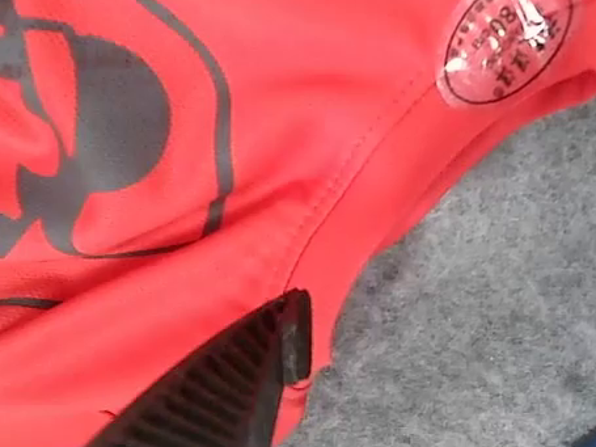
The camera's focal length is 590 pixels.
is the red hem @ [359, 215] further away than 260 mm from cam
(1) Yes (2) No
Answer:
2
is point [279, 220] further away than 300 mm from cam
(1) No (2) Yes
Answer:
1
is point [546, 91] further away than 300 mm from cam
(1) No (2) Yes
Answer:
1
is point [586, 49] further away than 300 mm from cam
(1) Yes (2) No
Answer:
2
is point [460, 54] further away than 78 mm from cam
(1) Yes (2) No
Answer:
1
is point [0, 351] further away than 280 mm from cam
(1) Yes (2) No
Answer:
2
